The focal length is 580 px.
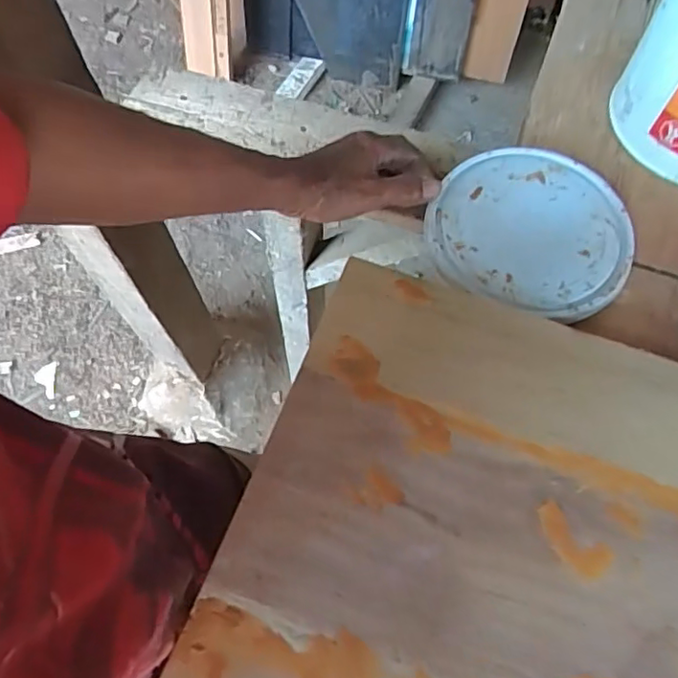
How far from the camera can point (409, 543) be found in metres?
0.382

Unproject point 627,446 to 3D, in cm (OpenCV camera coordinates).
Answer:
(20.2, 7.5, 40.4)

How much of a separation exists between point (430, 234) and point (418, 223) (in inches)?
2.00

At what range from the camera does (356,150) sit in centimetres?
49.2

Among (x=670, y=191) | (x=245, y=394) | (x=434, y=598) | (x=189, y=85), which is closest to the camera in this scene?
(x=434, y=598)

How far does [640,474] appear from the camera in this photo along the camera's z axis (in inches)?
15.62

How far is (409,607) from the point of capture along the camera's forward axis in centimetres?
36.6

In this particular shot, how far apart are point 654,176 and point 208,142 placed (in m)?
0.406

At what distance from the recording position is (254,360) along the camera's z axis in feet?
4.376

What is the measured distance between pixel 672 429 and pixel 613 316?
111 mm

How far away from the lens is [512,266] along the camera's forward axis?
481 millimetres

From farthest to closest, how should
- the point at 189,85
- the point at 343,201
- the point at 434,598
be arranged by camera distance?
the point at 189,85
the point at 343,201
the point at 434,598

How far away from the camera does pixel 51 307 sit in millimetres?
1385

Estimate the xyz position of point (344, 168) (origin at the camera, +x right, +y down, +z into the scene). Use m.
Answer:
(0.004, -0.142, 0.481)

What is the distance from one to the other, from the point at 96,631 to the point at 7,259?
1.410m

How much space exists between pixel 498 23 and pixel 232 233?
0.960 meters

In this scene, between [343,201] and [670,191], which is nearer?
[343,201]

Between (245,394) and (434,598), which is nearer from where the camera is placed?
(434,598)

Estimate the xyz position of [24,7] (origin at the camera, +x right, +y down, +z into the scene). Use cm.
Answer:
(-30.7, -32.3, 56.3)

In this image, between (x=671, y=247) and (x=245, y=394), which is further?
(x=245, y=394)

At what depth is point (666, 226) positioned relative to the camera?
0.513m

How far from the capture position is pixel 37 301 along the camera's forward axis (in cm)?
139.0

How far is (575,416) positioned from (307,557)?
8.42 inches
